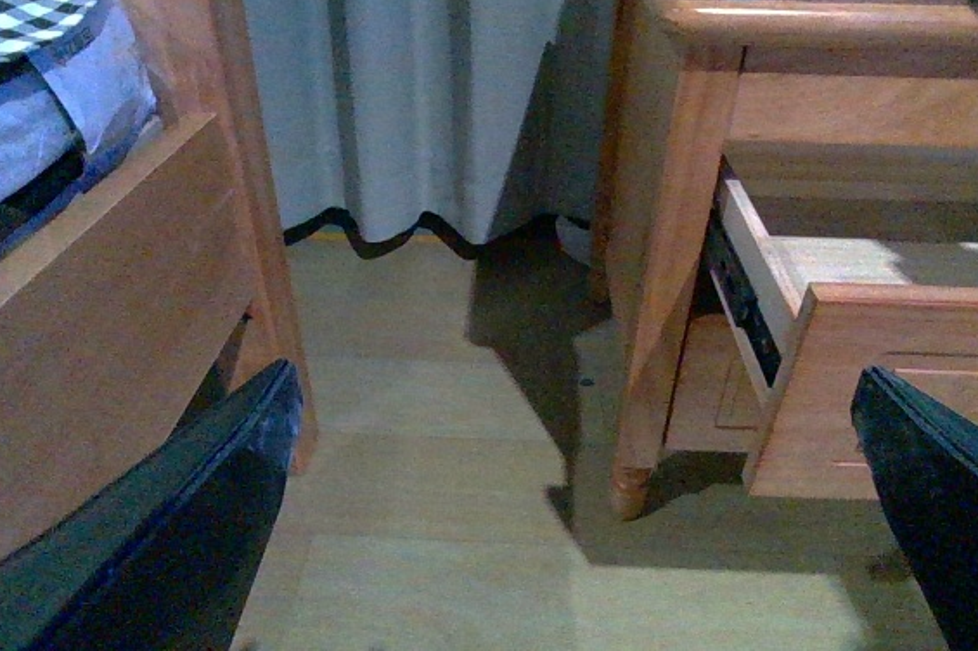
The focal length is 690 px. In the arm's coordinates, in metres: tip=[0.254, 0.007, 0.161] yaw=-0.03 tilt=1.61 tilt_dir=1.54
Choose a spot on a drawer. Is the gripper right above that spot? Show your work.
Drawer: pixel (883, 262)
Spot straight below the gripper: below the picture
Error right in the picture ≈ 0.226 m
Error up in the picture ≈ 0.291 m
Picture right, in the arm's axes = (cos(yaw), sin(yaw)) = (cos(-0.03), sin(-0.03)) = (1.000, -0.030)
Picture up, in the arm's axes = (-sin(yaw), cos(yaw)) = (0.030, 1.000)
Move = error right × picture right + error up × picture up = 0.226 × (1.000, -0.030) + 0.291 × (0.030, 1.000) = (0.235, 0.284) m
Target = tip + move = (0.254, 0.007) + (0.235, 0.284) = (0.489, 0.291) m
Length of the move = √(0.235² + 0.284²) = 0.369 m
Lined up (within 0.02 m)? 0.369 ≥ 0.02, so no
